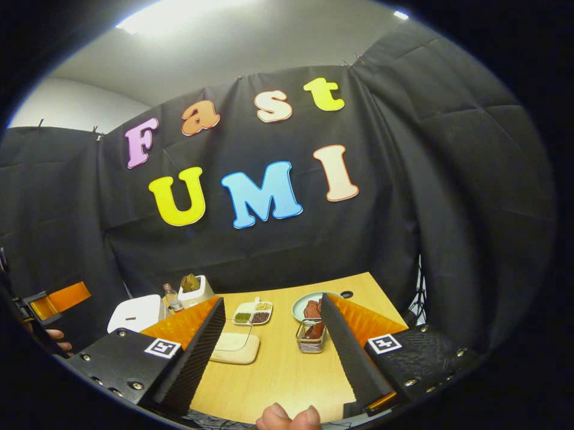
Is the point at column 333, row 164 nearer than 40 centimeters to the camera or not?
No.
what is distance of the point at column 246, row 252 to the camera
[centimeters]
About 92.0 centimeters.
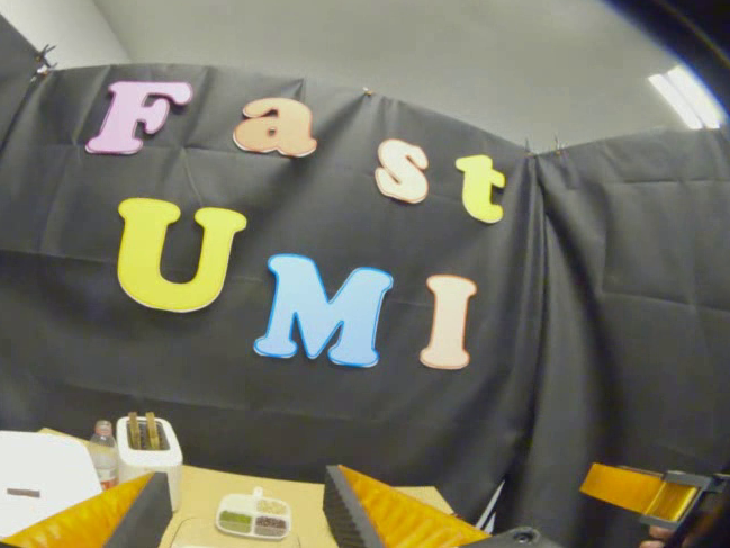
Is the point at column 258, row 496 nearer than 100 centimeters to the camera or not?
Yes.
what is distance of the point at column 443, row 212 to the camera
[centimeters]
About 98.2 centimeters.
